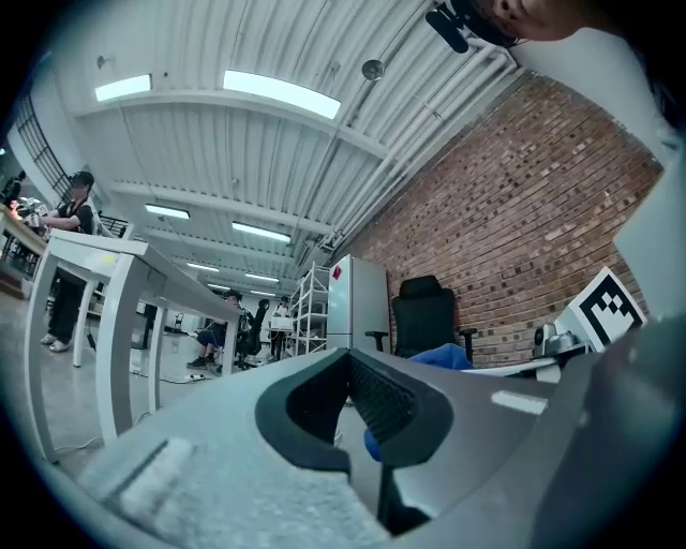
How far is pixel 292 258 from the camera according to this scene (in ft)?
14.840

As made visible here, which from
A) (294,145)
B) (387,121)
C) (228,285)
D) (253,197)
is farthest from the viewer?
(228,285)

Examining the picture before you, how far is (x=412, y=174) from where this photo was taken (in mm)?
1830

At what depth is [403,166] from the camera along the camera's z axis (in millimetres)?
1824

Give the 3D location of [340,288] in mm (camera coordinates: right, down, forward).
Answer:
(-57, 208, 1736)

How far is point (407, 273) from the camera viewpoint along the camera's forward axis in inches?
66.27

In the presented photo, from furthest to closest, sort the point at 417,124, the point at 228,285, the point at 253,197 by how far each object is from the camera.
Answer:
the point at 228,285, the point at 253,197, the point at 417,124

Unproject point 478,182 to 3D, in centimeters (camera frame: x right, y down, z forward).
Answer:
(112.5, -73.7, 104.9)

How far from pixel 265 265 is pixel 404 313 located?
15.231ft

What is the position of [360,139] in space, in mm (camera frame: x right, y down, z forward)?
(174, -1504, 1582)

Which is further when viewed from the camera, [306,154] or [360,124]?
[306,154]

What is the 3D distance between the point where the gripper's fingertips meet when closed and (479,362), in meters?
1.325

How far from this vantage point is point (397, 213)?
2.034 meters

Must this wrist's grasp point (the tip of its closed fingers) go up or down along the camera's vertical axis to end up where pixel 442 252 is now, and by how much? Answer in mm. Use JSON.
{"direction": "up", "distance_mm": 209}

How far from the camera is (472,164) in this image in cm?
110.1

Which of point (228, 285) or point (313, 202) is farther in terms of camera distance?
point (228, 285)

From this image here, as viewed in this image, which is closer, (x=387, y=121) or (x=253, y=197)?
(x=387, y=121)

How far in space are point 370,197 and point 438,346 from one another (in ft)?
6.602

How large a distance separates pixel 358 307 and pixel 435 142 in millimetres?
1990

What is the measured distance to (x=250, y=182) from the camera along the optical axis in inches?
89.77

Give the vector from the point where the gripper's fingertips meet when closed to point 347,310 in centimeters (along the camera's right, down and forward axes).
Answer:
(1.3, 33.6, 140.9)

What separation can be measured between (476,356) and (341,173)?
2.656 meters

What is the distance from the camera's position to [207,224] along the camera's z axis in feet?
10.236

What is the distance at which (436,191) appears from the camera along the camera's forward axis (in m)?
1.479

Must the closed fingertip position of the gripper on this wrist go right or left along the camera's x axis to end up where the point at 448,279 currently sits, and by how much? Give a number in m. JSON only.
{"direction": "right", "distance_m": 0.861}

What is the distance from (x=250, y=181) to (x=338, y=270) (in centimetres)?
212.2

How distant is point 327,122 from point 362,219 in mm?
1478
